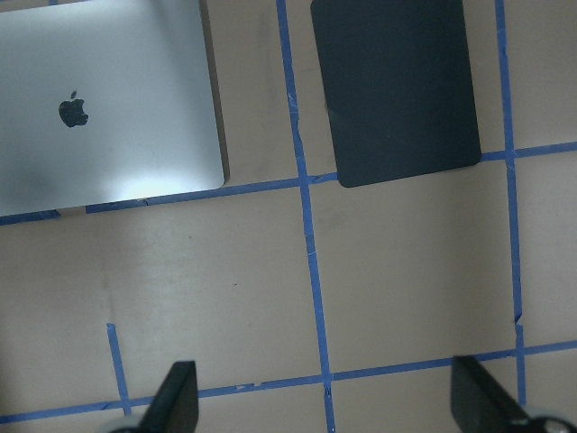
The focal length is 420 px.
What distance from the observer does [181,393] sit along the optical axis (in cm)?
12.6

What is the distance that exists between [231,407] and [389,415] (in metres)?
0.197

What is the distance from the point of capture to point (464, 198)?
487mm

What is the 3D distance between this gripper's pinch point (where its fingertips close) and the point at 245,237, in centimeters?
33.5

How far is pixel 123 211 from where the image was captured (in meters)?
0.481

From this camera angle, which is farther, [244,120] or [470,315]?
[470,315]

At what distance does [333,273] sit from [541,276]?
0.251m

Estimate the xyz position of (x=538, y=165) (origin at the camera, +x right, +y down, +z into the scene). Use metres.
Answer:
(0.287, -0.059, 0.483)

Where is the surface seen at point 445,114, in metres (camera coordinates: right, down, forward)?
(0.174, -0.115, 0.471)

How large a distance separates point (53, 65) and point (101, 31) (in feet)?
0.212

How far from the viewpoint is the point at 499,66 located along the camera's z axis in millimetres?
467

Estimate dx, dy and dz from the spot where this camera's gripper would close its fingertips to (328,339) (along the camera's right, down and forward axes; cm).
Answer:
(3.4, 9.1, 34.6)

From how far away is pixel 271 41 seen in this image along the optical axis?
45.9 cm

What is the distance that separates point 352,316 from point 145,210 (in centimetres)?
27.2

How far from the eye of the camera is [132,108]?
461mm

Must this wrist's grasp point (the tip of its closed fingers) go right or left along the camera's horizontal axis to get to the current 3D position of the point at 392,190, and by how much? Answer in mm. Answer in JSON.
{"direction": "right", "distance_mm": 106}

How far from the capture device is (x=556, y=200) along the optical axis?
49.0cm

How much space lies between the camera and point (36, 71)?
455 mm

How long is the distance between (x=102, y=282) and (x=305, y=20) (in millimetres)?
377

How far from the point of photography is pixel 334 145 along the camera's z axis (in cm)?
47.4

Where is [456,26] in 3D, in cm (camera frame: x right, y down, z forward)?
(18.2, -20.8, 45.8)

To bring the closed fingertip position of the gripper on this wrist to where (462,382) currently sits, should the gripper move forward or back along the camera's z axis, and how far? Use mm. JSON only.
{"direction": "back", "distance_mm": 25}

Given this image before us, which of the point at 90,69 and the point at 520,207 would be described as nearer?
the point at 90,69

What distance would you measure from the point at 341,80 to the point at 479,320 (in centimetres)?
32.9

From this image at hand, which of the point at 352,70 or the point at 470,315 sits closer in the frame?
the point at 352,70
